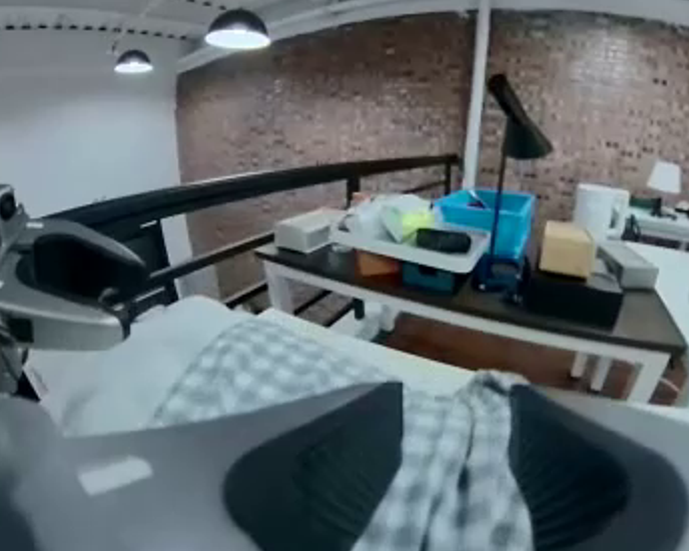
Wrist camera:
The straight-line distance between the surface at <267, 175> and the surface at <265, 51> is 3.84 m.
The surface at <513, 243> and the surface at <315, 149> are 3.29 m apart.
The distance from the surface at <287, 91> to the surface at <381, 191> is 1.90 m.
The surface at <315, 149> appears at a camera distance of 3.63 m.
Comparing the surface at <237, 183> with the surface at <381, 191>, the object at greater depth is the surface at <381, 191>.
